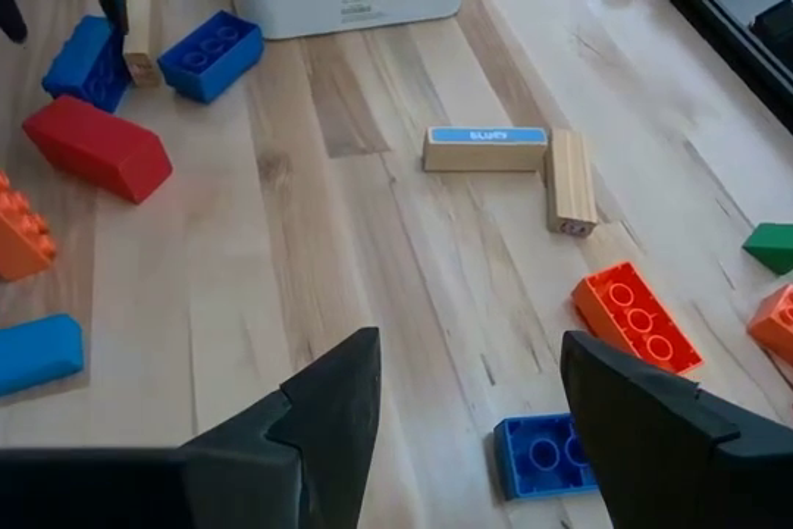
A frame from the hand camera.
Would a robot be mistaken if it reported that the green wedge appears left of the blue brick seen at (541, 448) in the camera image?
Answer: yes
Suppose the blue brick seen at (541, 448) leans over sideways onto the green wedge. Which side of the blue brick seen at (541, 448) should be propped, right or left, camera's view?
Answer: right
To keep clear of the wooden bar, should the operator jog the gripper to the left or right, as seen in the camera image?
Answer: left
